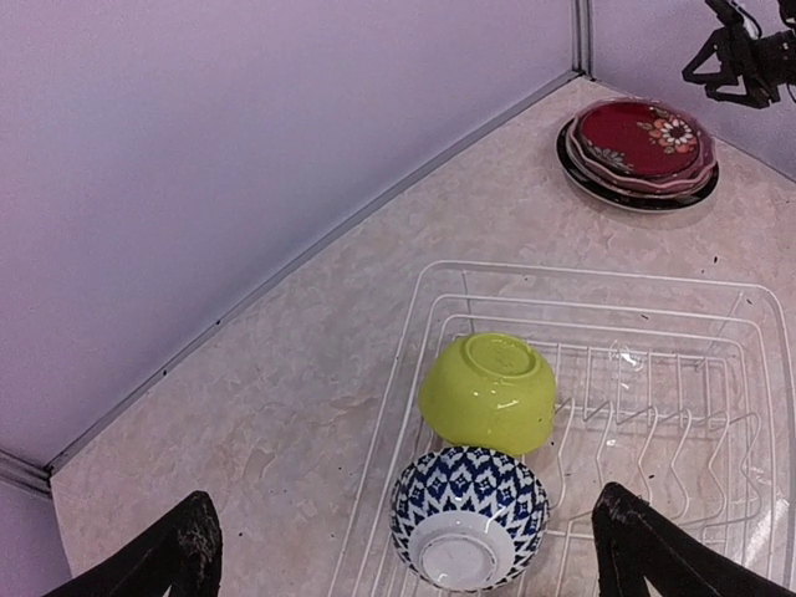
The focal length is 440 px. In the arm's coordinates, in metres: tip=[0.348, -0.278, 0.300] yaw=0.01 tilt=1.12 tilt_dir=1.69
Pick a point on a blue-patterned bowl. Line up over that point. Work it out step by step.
Blue-patterned bowl: pixel (468, 521)
Going straight down, the gripper lands at: (469, 556)
Gap right in the picture ≈ 0.001 m
Gap up in the picture ≈ 0.022 m
Picture right, in the arm's axes = (cos(yaw), sin(yaw)) = (cos(0.01), sin(0.01)) = (1.000, 0.010)
Picture up, in the arm's axes = (-sin(yaw), cos(yaw)) = (-0.010, 1.000)
Move = gap right × picture right + gap up × picture up = 0.001 × (1.000, 0.010) + 0.022 × (-0.010, 1.000) = (0.001, 0.022) m
Goal = tip + move = (0.348, -0.278) + (0.001, 0.022) = (0.349, -0.256) m
Distance to move = √(0.001² + 0.022²) = 0.022 m
Lined up before the move (within 0.02 m)? 0.022 ≥ 0.02, so no
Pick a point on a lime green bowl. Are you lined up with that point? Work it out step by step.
Lime green bowl: pixel (488, 392)
Going straight down, the gripper lands at: (469, 556)
Gap right in the picture ≈ 0.021 m
Gap up in the picture ≈ 0.109 m
Picture right, in the arm's axes = (cos(yaw), sin(yaw)) = (cos(0.01), sin(0.01)) = (1.000, 0.010)
Picture up, in the arm's axes = (-sin(yaw), cos(yaw)) = (-0.010, 1.000)
Move = gap right × picture right + gap up × picture up = 0.021 × (1.000, 0.010) + 0.109 × (-0.010, 1.000) = (0.020, 0.109) m
Goal = tip + move = (0.348, -0.278) + (0.020, 0.109) = (0.368, -0.169) m
Distance to move = √(0.020² + 0.109²) = 0.111 m
Lined up (within 0.02 m)? 0.111 ≥ 0.02, so no
